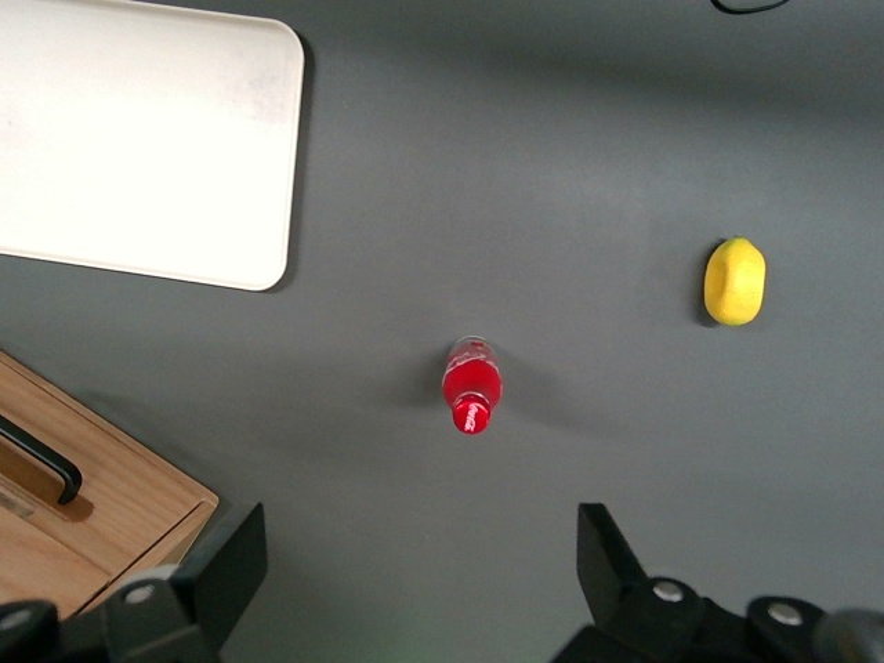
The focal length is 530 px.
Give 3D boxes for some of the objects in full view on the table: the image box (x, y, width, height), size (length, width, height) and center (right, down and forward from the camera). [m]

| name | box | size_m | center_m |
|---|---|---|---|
| red bottle | [442, 336, 61, 98] | [0.048, 0.044, 0.189] | [0.028, 0.036, 0.480] |
| yellow lemon | [704, 236, 61, 90] | [0.080, 0.043, 0.054] | [0.284, -0.050, 0.518] |

